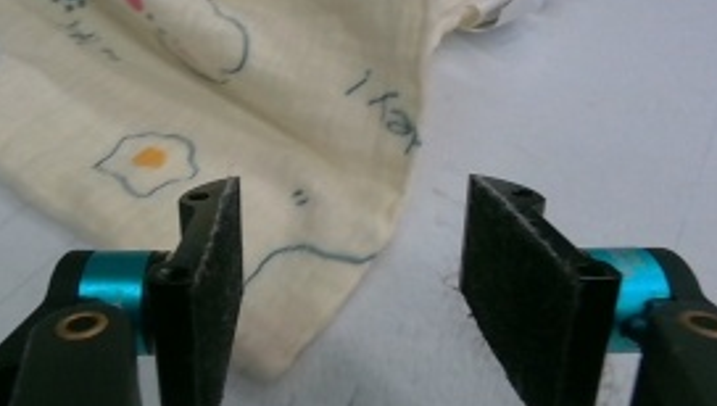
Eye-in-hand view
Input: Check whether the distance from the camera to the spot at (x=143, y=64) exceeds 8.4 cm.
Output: yes
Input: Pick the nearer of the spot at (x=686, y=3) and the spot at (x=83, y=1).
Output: the spot at (x=83, y=1)
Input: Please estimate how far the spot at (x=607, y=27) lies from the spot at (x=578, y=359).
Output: 19.7 cm
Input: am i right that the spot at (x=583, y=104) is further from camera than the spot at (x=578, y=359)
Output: yes
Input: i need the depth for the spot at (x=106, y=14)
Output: 19.6 cm
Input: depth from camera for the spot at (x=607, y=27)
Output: 23.8 cm
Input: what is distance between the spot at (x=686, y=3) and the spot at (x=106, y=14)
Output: 23.5 cm
